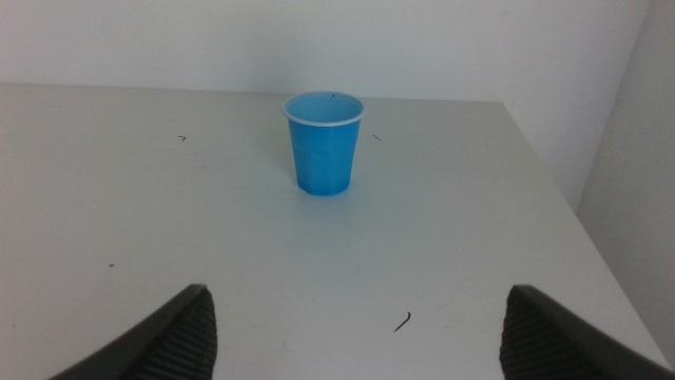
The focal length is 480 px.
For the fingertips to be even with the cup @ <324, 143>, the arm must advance 28 cm.
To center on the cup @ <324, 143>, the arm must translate left.
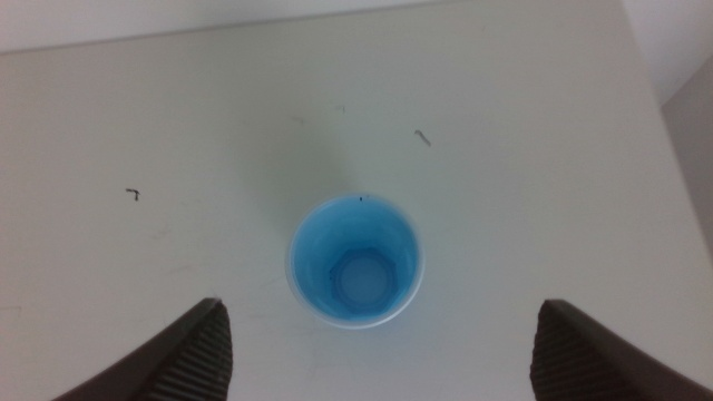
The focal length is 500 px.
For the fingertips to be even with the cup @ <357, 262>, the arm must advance 20 cm.
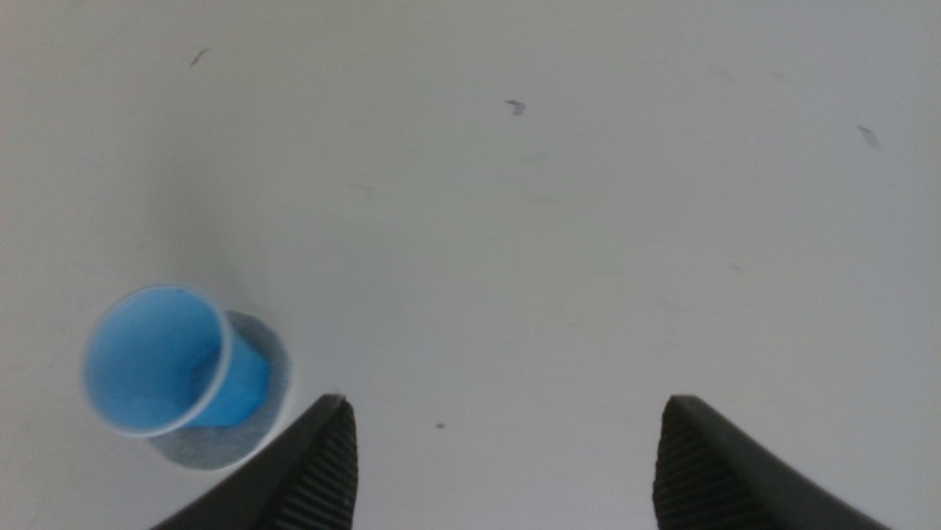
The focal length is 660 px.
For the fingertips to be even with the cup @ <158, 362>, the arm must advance 21 cm.
